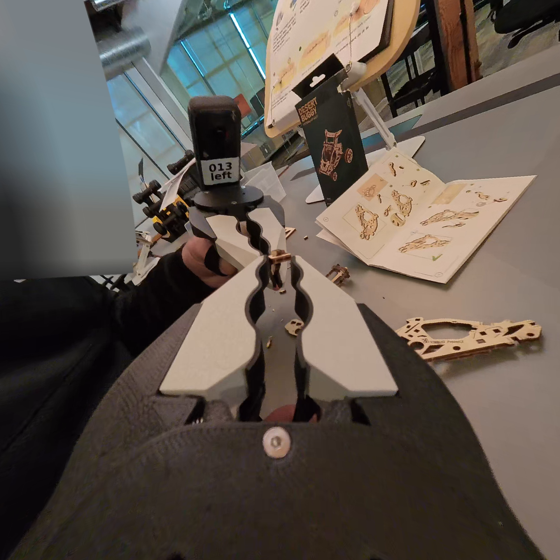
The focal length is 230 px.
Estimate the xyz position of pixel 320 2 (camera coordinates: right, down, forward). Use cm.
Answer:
(6.7, -45.7, 38.7)

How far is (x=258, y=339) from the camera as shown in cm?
7.9

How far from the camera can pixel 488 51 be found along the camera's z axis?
248.0cm

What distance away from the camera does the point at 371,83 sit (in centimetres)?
345.1

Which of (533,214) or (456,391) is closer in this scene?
(456,391)

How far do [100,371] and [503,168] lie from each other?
0.497 meters

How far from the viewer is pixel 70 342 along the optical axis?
0.235 metres

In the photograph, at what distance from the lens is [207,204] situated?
22.9cm

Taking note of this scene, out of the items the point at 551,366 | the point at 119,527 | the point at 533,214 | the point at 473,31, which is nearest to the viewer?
the point at 119,527

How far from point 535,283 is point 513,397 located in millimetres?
92

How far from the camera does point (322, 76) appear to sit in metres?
0.348

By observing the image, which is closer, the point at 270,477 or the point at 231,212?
the point at 270,477

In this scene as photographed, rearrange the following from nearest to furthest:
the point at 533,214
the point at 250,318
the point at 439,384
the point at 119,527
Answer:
the point at 119,527 < the point at 439,384 < the point at 250,318 < the point at 533,214

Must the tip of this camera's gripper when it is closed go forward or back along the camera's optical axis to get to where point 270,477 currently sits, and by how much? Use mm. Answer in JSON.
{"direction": "back", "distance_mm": 108}

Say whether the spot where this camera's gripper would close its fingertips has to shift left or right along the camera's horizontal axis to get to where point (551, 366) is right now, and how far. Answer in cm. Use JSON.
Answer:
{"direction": "right", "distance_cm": 16.3}

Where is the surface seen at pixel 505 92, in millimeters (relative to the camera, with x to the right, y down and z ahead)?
(381, -317, 397)

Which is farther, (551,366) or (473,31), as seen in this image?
(473,31)

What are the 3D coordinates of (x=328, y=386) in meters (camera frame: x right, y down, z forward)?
(0.014, 0.030, 0.067)

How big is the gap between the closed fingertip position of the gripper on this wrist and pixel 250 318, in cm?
7.1

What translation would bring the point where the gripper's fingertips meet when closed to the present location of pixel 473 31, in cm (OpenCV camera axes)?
(153.2, -195.7, 170.9)

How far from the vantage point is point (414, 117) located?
0.558 metres

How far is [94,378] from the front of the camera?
0.221 metres

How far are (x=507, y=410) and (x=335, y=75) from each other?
0.402 m

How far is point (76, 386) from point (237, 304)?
20.3cm

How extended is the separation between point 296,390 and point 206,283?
0.170 meters

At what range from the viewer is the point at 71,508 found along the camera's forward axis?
43 mm

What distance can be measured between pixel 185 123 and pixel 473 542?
581.1 cm
